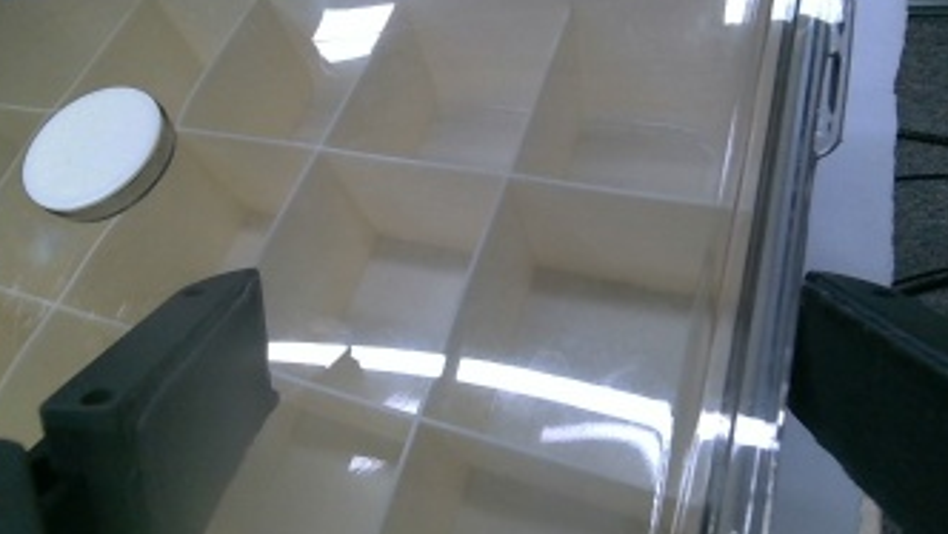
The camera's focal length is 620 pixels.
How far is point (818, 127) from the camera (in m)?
0.110
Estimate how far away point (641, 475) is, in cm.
15.8
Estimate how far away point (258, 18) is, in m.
0.219
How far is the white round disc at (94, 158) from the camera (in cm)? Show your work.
Real size ≈ 3.4 cm
Edge pixels: (46, 207), (153, 100)
Size in the image = sqrt((153 - 46)^2 + (207 - 100)^2) = 151 px
Distance = focal length * real size / size in the image = 620 * 3.4 / 151 = 14.0 cm
